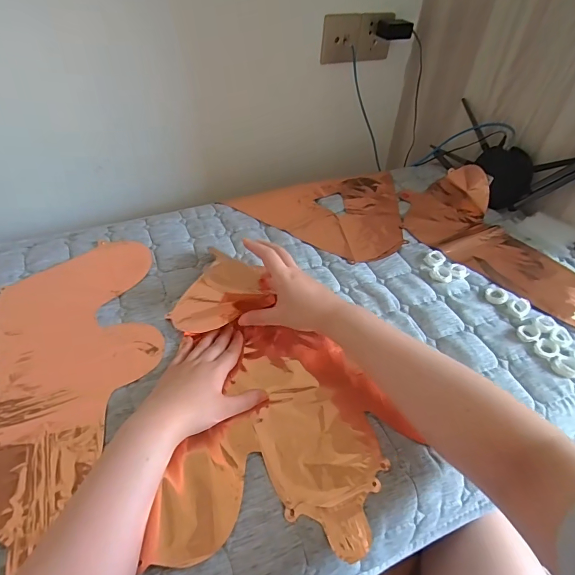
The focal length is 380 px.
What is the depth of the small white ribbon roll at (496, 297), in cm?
58.3
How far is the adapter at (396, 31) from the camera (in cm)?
83.3
